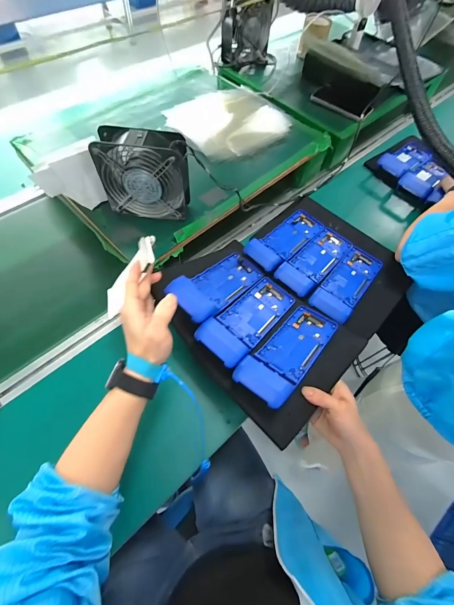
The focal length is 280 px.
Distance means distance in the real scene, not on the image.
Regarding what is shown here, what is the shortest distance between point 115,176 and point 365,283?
0.562 m

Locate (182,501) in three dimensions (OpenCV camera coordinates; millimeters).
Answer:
(-115, 513, 722)

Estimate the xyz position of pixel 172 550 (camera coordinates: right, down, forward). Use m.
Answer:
(-0.099, 0.456, 0.516)

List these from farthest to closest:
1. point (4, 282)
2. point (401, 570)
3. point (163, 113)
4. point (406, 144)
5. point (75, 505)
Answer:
point (406, 144) → point (163, 113) → point (4, 282) → point (401, 570) → point (75, 505)

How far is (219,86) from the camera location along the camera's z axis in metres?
0.900

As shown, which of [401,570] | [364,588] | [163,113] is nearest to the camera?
[401,570]

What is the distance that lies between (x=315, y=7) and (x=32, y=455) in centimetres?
144.6

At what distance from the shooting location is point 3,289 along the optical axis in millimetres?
650

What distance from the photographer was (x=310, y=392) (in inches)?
17.38

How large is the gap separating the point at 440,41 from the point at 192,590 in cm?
237.7

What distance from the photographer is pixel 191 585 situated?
0.473 metres

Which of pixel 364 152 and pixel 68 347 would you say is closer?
pixel 68 347

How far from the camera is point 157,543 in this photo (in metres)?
0.538

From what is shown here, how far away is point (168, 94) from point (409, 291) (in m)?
0.918

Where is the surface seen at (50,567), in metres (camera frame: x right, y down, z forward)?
(-0.164, 0.246, 0.261)

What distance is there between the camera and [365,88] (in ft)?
2.658

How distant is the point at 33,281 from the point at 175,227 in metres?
0.391

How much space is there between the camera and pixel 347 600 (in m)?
0.305

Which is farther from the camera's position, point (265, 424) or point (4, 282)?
point (4, 282)

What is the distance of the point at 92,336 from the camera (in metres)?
0.558

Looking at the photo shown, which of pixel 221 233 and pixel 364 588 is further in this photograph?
pixel 221 233

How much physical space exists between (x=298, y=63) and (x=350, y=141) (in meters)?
0.431

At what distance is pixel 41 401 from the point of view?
1.676 ft
